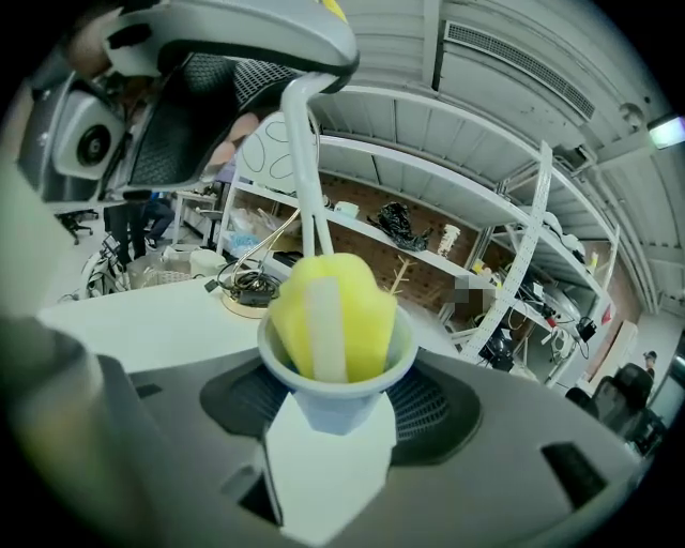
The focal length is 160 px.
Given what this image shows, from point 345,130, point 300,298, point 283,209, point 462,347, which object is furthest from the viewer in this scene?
point 283,209

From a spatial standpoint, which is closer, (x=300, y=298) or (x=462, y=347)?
(x=300, y=298)

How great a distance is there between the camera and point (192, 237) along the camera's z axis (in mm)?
2120

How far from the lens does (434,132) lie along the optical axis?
0.864m

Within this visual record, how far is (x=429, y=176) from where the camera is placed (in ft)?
2.528

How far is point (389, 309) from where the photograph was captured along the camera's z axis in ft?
0.200

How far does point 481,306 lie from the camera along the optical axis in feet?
4.055

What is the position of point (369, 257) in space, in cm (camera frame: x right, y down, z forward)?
(27.5, -11.5, 152.4)

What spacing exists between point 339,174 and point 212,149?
1593mm

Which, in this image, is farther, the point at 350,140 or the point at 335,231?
the point at 335,231

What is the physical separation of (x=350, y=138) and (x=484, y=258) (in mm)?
1713

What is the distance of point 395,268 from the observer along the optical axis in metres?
1.461

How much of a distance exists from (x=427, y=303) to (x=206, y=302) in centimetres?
158.4

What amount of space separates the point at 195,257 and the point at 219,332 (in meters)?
1.293

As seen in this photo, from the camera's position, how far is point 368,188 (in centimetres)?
142.9

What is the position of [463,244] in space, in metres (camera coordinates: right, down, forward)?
(1.083, -0.219, 1.220)

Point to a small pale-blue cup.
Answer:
(337,384)

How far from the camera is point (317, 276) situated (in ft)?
0.194
